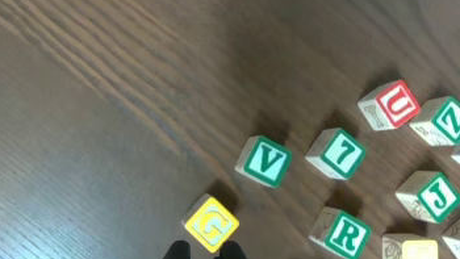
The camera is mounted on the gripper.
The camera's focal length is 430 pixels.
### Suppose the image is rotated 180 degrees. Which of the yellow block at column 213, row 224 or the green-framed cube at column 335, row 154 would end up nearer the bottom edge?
the green-framed cube

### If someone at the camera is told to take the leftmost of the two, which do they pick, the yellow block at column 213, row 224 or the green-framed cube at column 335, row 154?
the yellow block

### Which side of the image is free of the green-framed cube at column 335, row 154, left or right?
left

